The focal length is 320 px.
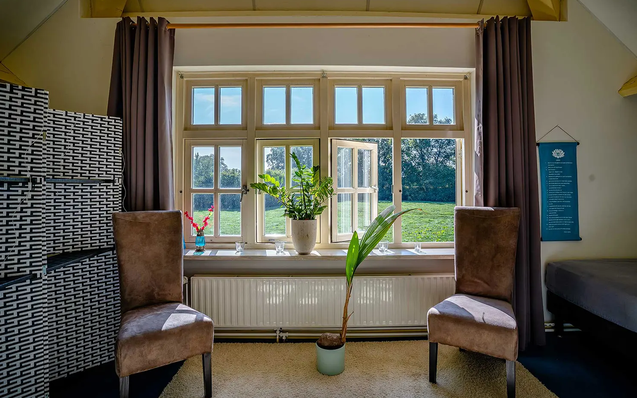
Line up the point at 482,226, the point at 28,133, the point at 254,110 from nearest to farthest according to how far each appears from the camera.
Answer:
the point at 28,133 < the point at 482,226 < the point at 254,110

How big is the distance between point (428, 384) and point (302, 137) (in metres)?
2.01

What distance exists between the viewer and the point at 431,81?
2.79 meters

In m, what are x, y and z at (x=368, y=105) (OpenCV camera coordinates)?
(0.44, -0.83, 2.79)

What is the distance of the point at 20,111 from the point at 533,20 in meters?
3.57

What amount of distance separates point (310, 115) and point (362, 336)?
6.16 ft

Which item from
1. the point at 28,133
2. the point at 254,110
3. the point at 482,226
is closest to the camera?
the point at 28,133

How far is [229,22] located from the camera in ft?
8.42

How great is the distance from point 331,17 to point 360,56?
383 millimetres

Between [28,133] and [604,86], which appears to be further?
[604,86]

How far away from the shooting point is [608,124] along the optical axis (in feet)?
8.35

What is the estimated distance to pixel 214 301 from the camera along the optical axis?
247cm

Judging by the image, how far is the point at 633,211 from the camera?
8.42 feet

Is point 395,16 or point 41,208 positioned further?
point 395,16

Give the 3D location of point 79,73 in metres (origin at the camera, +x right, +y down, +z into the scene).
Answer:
(-1.88, -0.99, 2.52)

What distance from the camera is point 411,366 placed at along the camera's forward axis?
2.12 meters

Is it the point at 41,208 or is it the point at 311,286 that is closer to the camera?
the point at 41,208

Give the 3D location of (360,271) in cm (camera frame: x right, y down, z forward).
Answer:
(34, 59, 259)

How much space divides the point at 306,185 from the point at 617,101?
104 inches

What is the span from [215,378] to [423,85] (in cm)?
278

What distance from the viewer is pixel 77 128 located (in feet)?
7.01

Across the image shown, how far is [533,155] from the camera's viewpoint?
2.41 m

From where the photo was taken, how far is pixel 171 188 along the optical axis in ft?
7.91
